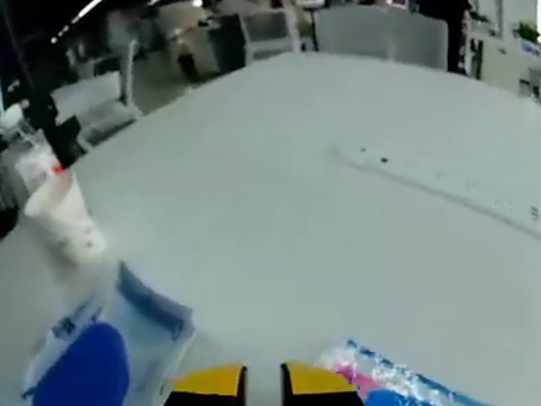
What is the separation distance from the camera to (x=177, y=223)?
27.7 cm

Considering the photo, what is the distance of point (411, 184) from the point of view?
10.95 inches

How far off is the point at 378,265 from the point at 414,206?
0.279ft

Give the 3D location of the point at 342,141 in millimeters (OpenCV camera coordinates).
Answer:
(94, -81, 361)

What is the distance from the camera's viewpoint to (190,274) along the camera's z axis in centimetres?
22.6

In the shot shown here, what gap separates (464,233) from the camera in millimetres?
218

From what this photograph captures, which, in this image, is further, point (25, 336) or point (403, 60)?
point (403, 60)

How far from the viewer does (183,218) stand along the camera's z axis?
282mm

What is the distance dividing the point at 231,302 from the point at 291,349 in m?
0.06

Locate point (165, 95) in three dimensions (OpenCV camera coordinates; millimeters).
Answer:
(-1325, -1425, 3369)

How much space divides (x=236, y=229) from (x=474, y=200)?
0.812 feet

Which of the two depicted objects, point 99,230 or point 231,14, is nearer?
point 99,230

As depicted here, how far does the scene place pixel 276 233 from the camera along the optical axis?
0.25m

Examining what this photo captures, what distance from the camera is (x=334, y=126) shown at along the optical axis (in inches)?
15.69

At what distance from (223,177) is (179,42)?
4.56 meters

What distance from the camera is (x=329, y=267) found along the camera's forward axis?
0.21m

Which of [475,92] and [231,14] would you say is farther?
[231,14]

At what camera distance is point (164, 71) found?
415.6 cm

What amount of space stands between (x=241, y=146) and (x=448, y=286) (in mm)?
299

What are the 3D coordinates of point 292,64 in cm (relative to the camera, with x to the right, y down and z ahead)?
(6.7, -39.5, 74.8)

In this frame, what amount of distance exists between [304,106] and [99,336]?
1.452ft

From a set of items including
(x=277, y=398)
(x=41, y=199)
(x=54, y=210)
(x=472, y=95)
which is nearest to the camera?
(x=277, y=398)

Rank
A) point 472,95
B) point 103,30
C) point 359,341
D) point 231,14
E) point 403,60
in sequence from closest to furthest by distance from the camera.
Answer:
point 359,341
point 472,95
point 403,60
point 231,14
point 103,30
